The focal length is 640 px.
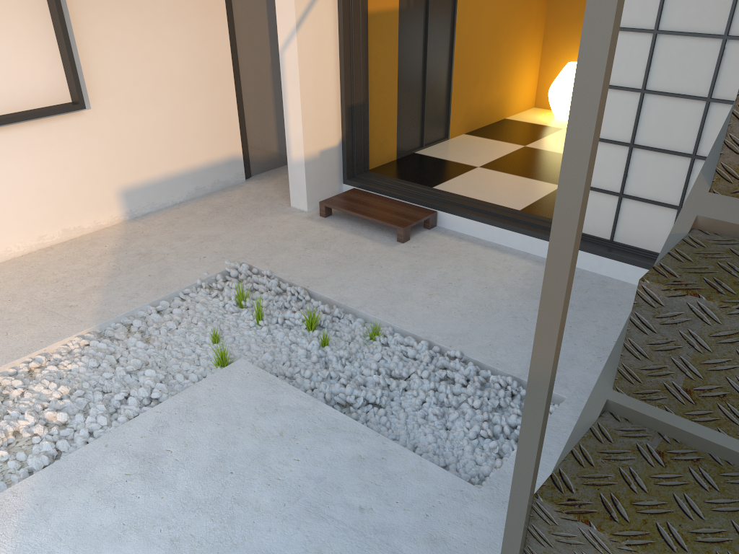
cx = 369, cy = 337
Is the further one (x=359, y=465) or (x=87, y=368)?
(x=87, y=368)

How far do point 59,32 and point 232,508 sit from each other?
289cm

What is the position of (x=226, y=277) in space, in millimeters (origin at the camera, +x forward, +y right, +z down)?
(3555, -795, -334)

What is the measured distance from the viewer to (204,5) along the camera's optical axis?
13.5 ft

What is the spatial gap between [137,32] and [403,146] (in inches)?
79.0

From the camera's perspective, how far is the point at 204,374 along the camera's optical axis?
9.15 ft

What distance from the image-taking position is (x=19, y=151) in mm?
3560

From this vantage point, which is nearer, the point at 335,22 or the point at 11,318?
the point at 11,318

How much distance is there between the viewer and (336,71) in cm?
408

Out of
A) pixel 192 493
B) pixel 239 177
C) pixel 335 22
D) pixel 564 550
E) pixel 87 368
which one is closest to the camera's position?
pixel 564 550

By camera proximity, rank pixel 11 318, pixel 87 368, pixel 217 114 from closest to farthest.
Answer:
pixel 87 368, pixel 11 318, pixel 217 114

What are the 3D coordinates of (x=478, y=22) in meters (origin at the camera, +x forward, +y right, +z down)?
(5.07, 0.86, -2.50)

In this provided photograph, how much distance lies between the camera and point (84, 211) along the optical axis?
3965 mm

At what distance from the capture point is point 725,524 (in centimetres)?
78

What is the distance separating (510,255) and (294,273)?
1.26 meters

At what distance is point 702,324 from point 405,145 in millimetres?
4351

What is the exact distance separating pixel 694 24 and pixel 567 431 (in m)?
1.94

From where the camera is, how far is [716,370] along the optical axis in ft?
2.78

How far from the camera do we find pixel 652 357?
899mm

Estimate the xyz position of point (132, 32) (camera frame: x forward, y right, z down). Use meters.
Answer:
(3.81, -1.42, -1.83)

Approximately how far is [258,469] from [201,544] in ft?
1.10

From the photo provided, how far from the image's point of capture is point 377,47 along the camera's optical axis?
4285 mm

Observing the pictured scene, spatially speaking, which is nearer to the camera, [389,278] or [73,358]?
[73,358]
